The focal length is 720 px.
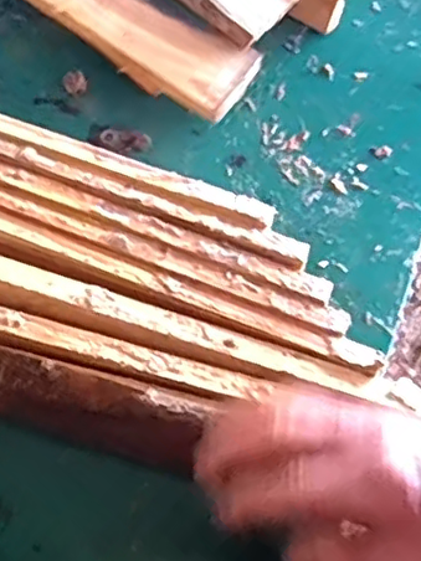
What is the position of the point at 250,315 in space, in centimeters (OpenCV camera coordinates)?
(2.6, 2.4, 49.8)

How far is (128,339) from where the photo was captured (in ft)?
1.587

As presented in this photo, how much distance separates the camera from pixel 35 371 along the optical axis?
0.471 m

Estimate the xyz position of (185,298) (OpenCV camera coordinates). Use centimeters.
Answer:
(-1.8, 1.3, 50.0)

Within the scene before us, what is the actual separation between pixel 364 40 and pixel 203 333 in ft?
1.375

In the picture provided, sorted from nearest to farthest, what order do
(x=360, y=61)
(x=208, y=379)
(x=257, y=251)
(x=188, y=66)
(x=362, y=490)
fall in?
(x=362, y=490) → (x=208, y=379) → (x=257, y=251) → (x=188, y=66) → (x=360, y=61)

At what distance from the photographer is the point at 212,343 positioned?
0.485 m

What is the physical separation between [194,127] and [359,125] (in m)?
0.151

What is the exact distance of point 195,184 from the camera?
1.802 ft

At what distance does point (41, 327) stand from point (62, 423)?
0.072 metres

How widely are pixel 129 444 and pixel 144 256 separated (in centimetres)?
13.3

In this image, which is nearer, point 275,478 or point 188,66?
point 275,478

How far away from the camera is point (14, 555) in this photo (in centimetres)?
47.6

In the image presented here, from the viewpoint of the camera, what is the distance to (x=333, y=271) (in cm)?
61.3

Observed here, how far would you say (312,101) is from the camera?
27.92 inches

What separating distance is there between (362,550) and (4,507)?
259 mm

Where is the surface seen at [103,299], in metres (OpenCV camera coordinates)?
(-0.074, 0.013, 0.494)

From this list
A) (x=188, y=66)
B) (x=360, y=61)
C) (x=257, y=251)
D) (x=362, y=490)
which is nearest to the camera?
(x=362, y=490)

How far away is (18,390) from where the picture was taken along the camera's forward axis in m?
0.480

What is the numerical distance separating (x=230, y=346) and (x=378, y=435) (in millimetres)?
156

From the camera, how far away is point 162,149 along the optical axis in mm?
658

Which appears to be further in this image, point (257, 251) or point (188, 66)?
point (188, 66)

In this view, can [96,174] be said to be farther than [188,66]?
No
